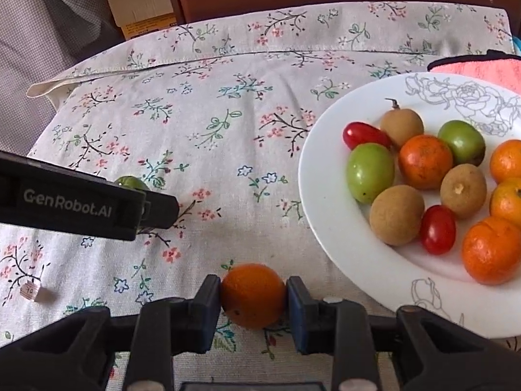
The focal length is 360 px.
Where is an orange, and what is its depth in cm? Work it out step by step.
Pixel: (252, 289)
Opposite edges: (253, 263), (253, 328)
Apparent span = 328 - 263 = 65 px
Actual span ~ 2.5 cm
Distance from the camera = focal length * actual span / apparent span = 360 * 2.5 / 65 = 13.8 cm
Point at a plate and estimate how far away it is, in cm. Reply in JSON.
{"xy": [469, 101], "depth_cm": 22.3}
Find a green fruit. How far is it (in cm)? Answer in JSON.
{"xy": [370, 163], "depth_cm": 18.2}
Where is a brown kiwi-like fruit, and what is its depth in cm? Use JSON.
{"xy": [397, 211], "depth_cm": 16.0}
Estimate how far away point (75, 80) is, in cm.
38.0
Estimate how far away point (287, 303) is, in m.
0.134
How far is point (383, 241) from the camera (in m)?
0.169
